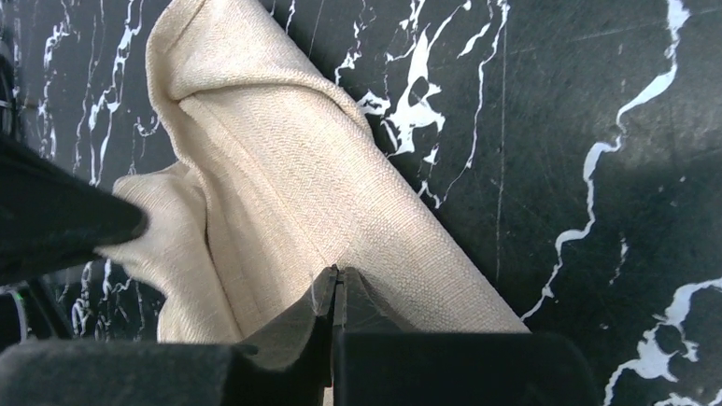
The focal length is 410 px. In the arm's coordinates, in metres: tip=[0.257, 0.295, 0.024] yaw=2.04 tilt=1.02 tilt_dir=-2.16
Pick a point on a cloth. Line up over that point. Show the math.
Cloth: at (283, 200)
Where the gripper would land: (354, 272)
Error right in the image ≈ -0.027 m
Error up in the image ≈ 0.028 m
Image right, in the arm's axes = (cos(yaw), sin(yaw)) = (cos(2.04), sin(2.04)) = (-0.452, 0.892)
Image up, in the arm's axes = (-sin(yaw), cos(yaw)) = (-0.892, -0.452)
Move = error right · image right + error up · image up = -0.027 · (-0.452, 0.892) + 0.028 · (-0.892, -0.452) = (-0.013, -0.037) m
Goal = tip + move = (0.257, 0.295) + (-0.013, -0.037) = (0.244, 0.258) m
Length of the move = √((-0.013)² + (-0.037)²) = 0.039 m
Lined up before the move (within 0.02 m)? 0.039 ≥ 0.02, so no
